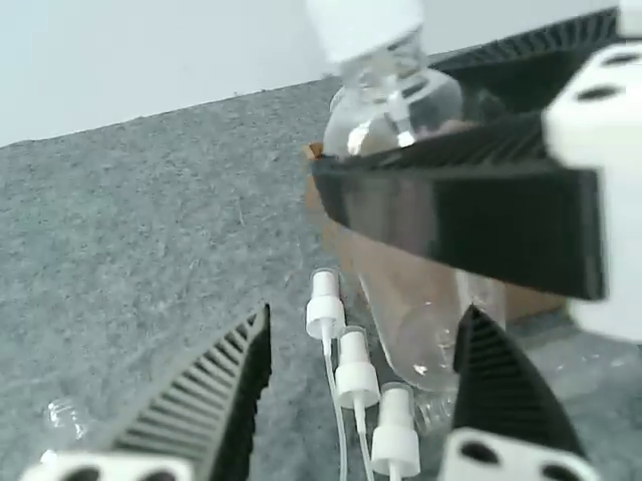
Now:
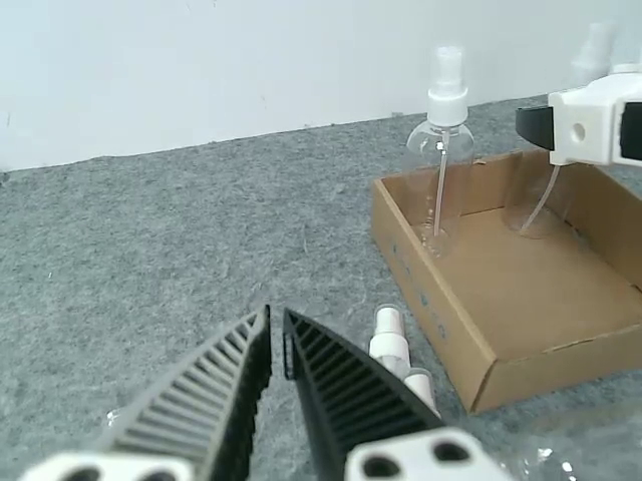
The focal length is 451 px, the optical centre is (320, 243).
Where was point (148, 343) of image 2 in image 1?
[89, 330]
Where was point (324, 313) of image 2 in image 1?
[263, 282]
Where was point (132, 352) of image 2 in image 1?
[73, 341]
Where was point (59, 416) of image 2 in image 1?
[3, 412]
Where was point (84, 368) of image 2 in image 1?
[24, 362]
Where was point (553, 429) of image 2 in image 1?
hidden
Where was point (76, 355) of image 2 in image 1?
[14, 350]
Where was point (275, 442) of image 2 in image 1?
hidden
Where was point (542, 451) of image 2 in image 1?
hidden
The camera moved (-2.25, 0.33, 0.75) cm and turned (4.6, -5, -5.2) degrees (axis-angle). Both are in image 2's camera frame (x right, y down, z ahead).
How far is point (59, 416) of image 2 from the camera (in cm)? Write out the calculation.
In image 1: (3, 412)
Lens distortion: small
Without the rotation = (3, 412) rotated by (-4.6, 5, 5.2) degrees = (35, 416)
Shift in x = 35 - 59 = -24 px
Pixels from centre = 35 - 320 = -285 px
Depth = (focal length × move right - pixels from centre × move ahead) / shift = (451 × (-2.25) - (-285) × 0.75) / (-24) = (-1014.75 - (-213.75)) / (-24) = -801 / (-24) = 33.4 cm
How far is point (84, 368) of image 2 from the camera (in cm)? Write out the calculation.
In image 1: (24, 362)
Lens distortion: small
Without the rotation = (24, 362) rotated by (-4.6, 5, 5.2) degrees = (61, 369)
Shift in x = 61 - 84 = -23 px
Pixels from centre = 61 - 320 = -259 px
Depth = (focal length × move right - pixels from centre × move ahead) / shift = (451 × (-2.25) - (-259) × 0.75) / (-23) = (-1014.75 - (-194.25)) / (-23) = -820.5 / (-23) = 35.7 cm
